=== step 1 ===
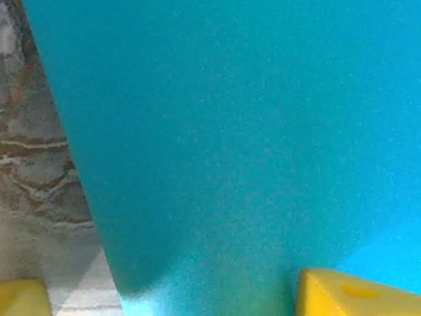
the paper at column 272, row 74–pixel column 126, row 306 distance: 0.056 m.
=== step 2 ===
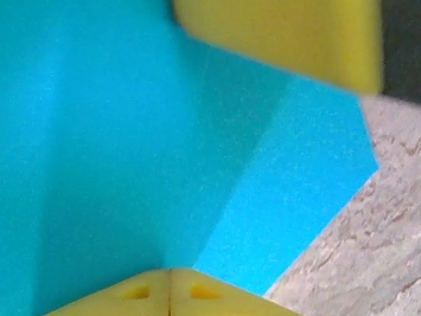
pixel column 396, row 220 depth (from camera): 0.152 m.
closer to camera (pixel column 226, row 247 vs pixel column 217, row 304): Pixel column 217, row 304.
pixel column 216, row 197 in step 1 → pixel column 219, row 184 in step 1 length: 0.003 m.
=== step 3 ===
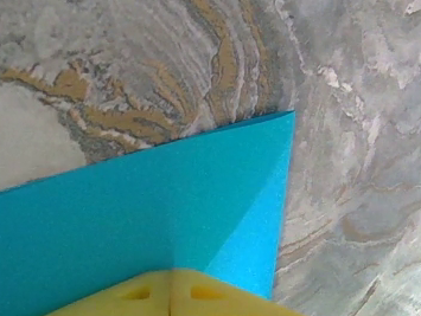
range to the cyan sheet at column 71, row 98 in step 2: 0.074 m.
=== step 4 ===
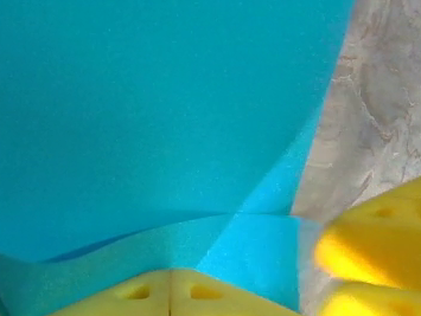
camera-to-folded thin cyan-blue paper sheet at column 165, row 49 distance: 0.077 m.
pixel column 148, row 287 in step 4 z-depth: 0.083 m.
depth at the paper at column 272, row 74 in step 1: 0.084 m.
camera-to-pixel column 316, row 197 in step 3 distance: 0.126 m.
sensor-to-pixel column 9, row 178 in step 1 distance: 0.079 m.
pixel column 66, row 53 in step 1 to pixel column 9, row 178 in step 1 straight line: 0.025 m.
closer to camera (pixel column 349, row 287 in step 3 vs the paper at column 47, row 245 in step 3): The paper at column 47, row 245 in step 3.
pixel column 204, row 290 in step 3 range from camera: 0.083 m.
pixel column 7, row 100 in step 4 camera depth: 0.057 m.
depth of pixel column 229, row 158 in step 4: 0.102 m.
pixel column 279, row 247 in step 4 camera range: 0.130 m.
